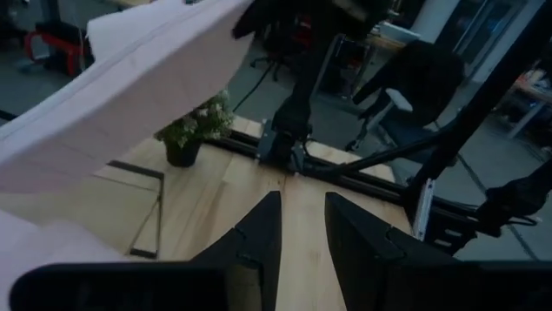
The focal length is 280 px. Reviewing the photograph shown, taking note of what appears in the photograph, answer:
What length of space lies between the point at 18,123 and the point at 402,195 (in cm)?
79.3

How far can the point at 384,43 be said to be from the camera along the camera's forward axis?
230.6cm

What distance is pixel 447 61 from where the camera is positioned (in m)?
2.088

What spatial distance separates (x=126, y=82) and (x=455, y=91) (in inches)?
100.01

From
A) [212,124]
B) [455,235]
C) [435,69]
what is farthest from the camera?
[435,69]

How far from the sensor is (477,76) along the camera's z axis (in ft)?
15.885

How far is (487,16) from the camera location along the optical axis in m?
4.482

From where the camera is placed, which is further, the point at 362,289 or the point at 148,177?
the point at 148,177

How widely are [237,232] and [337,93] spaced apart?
9.933 feet

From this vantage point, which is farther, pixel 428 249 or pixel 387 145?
pixel 387 145

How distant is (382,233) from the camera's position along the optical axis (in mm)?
71

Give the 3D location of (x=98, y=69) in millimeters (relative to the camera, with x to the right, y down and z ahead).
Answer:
(-123, -60, 195)

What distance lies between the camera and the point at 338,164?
786mm

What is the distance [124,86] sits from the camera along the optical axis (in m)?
0.198

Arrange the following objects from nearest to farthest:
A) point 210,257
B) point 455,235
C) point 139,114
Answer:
point 210,257 < point 139,114 < point 455,235

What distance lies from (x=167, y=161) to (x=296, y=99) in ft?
1.064

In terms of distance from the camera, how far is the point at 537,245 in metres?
2.359

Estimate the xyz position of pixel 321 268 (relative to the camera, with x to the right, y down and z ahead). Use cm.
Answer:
(8.5, 21.3, 52.7)

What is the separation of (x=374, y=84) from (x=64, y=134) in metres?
2.403

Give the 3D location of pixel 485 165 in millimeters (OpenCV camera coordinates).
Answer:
(2659, 133, 3517)

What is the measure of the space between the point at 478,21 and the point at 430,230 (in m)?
5.327

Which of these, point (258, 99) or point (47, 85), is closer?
point (47, 85)

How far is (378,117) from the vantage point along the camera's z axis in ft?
7.097
